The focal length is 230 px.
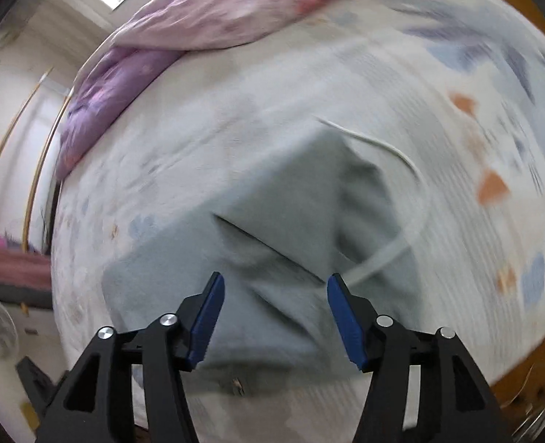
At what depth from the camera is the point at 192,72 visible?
47.1cm

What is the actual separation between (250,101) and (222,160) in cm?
12.3

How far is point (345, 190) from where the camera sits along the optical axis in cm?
24.6

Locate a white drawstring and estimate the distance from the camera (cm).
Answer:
(395, 154), 24.8 cm

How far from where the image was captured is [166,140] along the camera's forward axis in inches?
16.72

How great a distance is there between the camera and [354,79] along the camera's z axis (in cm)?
29.1

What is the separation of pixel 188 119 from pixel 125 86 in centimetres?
39.2

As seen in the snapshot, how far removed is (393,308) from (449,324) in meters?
0.08

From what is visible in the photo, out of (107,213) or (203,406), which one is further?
(107,213)

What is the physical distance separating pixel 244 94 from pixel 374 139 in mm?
250

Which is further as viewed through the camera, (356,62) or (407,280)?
(356,62)

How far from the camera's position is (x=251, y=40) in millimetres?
411

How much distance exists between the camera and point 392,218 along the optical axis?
0.761 feet

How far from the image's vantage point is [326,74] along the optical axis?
1.029ft

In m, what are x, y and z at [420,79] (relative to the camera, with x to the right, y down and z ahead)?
(0.231, -0.223, 0.243)

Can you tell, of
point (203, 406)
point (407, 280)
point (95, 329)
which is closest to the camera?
point (407, 280)

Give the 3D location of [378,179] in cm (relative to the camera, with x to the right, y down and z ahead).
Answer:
(12.6, -5.1, 24.5)

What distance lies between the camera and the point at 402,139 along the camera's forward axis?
247 mm
